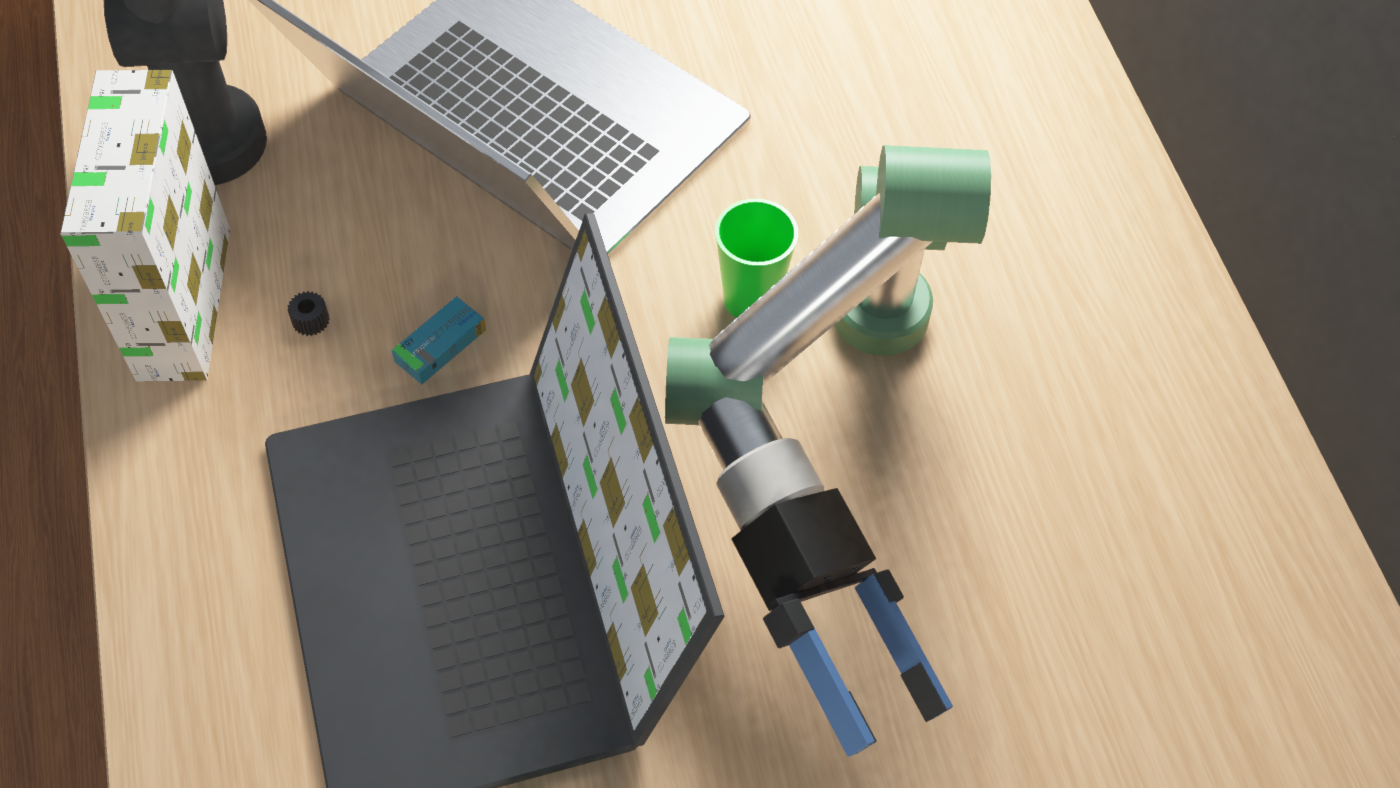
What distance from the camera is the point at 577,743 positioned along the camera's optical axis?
50.18 inches

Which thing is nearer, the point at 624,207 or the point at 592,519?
the point at 592,519

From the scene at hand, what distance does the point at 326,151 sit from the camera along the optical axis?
159.0cm

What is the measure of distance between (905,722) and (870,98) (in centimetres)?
64.7

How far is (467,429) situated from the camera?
141.8 centimetres

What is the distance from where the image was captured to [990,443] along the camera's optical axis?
1.435 m

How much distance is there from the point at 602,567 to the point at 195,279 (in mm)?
440

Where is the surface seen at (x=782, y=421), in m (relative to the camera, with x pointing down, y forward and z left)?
(0.024, 1.443, -0.072)

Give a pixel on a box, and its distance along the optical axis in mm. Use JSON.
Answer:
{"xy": [439, 340], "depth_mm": 1456}

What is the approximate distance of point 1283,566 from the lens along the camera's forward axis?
1.379 m

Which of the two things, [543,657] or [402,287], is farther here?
[402,287]

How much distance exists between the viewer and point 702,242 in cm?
154.2

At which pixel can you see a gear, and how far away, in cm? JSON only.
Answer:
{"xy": [308, 313], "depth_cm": 146.4}

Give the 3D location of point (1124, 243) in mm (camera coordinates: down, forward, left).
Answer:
(-141, 1552, -398)

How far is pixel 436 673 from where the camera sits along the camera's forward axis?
1302 mm

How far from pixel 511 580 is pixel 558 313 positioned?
0.727 ft

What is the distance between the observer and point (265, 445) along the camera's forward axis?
1.408m

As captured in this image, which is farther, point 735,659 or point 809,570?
point 735,659

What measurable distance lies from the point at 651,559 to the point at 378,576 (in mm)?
266
